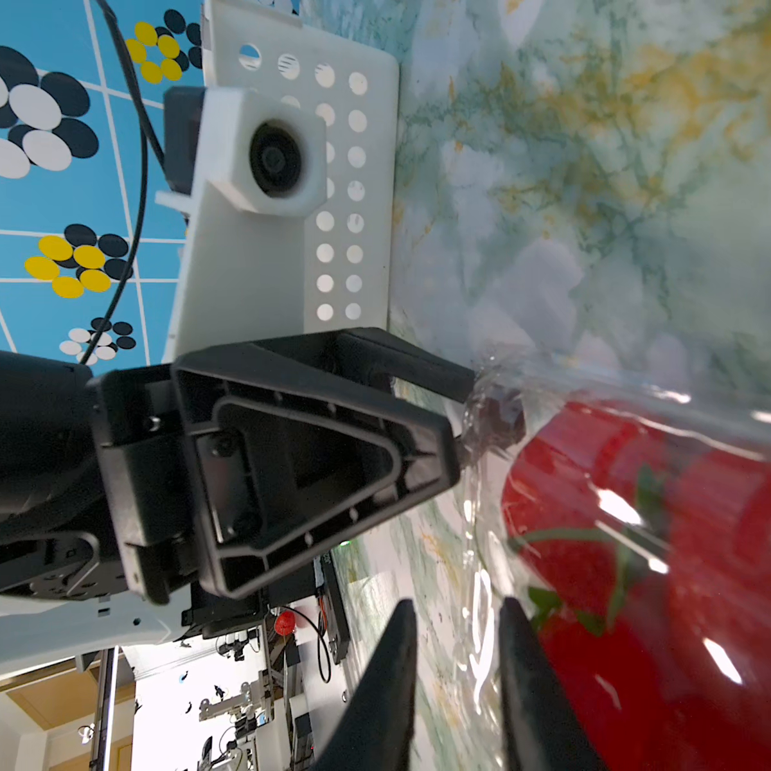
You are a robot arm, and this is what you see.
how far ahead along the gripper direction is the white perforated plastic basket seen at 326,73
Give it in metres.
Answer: 0.165 m
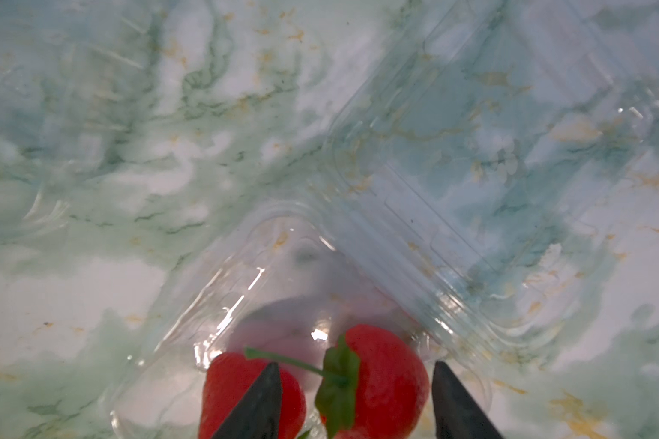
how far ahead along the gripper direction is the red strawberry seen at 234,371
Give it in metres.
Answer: 0.011 m
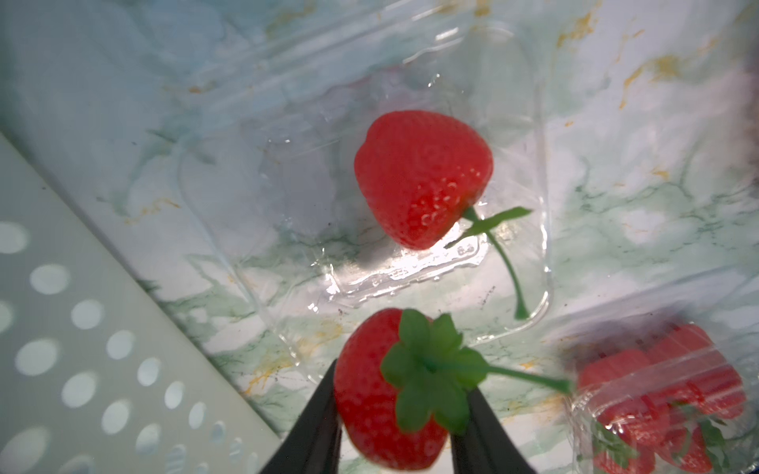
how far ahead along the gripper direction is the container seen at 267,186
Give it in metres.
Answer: 0.037 m
